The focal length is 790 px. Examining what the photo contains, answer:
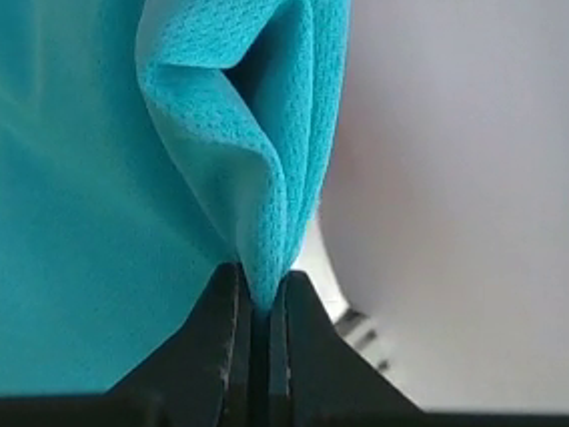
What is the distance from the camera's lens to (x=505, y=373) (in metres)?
0.476

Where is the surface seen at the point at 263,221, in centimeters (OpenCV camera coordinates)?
(-0.3, 0.1, 12.4)

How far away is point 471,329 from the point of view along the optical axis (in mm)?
474

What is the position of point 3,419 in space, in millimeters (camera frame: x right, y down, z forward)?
(-12, 9, 35)

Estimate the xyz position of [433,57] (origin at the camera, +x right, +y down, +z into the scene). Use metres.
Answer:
(0.069, -0.072, 0.360)

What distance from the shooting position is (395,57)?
0.378 meters

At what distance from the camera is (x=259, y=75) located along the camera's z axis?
0.430 ft

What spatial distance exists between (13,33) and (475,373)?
1.304 ft

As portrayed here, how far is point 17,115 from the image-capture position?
0.608ft

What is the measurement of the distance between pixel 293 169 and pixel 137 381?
50 millimetres

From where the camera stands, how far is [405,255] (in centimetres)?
47.5

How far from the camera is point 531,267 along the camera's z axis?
1.310 ft

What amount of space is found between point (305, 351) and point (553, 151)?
0.901 feet

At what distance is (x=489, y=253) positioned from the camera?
41.7 cm

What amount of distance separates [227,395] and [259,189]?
0.047m

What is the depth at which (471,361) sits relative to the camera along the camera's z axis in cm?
49.7
